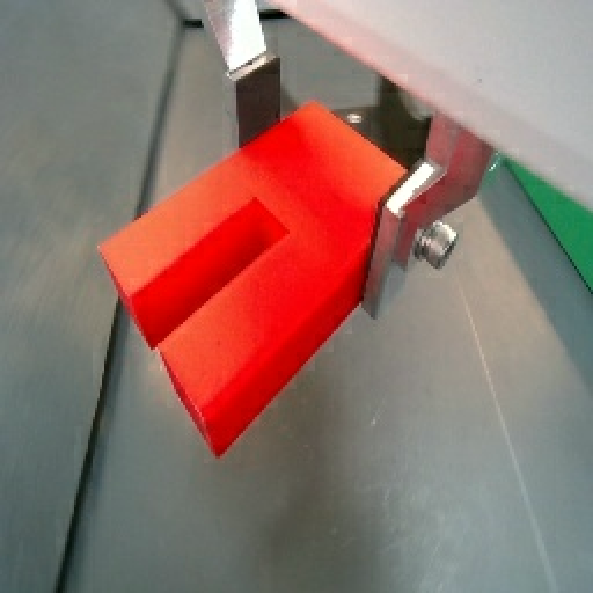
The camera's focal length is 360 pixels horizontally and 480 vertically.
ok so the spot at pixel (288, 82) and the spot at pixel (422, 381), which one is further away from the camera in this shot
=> spot at pixel (288, 82)
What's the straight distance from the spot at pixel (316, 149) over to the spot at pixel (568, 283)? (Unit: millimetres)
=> 215
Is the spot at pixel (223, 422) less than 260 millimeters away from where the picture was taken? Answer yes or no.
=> yes
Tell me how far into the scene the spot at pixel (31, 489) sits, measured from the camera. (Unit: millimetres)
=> 189
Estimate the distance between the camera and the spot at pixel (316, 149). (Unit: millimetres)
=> 156
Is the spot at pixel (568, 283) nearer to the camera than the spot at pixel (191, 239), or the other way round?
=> spot at pixel (191, 239)
